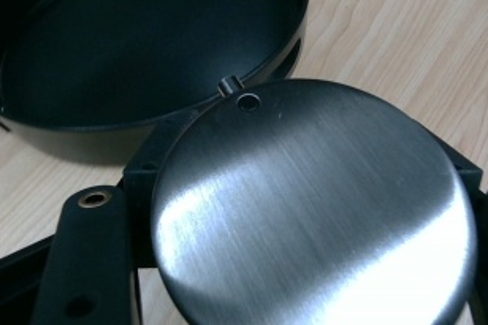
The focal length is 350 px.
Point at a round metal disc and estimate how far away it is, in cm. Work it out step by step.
Location: (314, 219)
Edges: (154, 201), (466, 201)
Span in the image = 466 - 154 = 312 px
Actual span ≈ 6.3 cm
Distance = focal length × actual span / span in the image = 350 × 6.3 / 312 = 7.1 cm
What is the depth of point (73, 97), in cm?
24.7
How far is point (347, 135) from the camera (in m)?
0.078
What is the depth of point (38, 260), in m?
0.072
